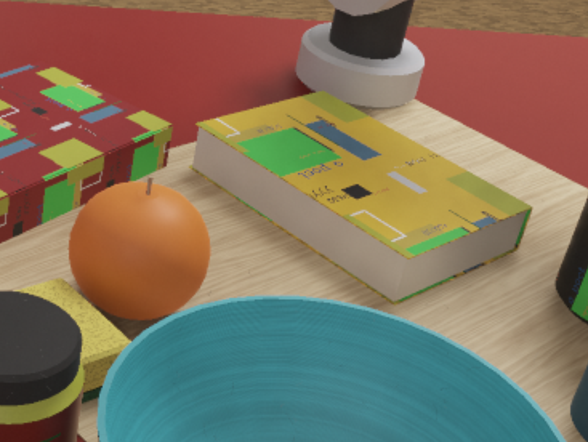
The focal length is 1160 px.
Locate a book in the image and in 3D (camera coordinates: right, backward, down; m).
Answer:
[359, 192], at (0.040, -0.730, -0.017)

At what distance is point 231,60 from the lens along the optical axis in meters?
0.969

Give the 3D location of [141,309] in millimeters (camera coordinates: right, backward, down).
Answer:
(-79, -597, 46)

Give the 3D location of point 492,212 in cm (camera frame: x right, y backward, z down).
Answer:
(12.4, -74.2, -0.5)

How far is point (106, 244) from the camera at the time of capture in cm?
58.4

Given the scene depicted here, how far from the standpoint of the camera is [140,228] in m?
0.584

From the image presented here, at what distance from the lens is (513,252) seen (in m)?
0.773

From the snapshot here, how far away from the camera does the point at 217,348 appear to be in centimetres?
52.2

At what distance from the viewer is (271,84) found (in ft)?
3.087

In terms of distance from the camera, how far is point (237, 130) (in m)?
0.774

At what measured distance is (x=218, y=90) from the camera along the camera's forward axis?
2.988ft
